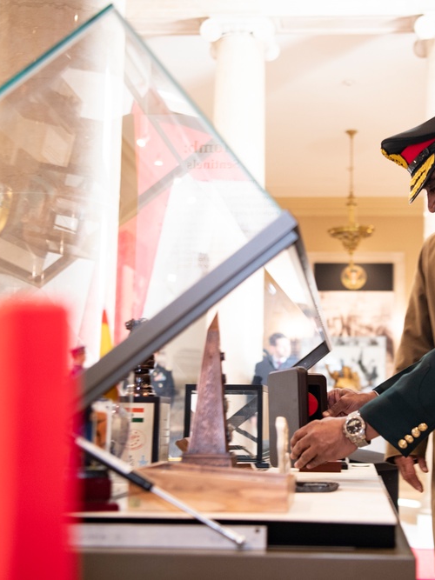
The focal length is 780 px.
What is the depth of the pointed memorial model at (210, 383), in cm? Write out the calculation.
Opposite edges: (217, 313), (217, 465)
Real size ≈ 23.9 cm
Size in the image = 465 - 313 = 152 px
Depth = focal length * real size / size in the image = 780 * 23.9 / 152 = 122.6 cm
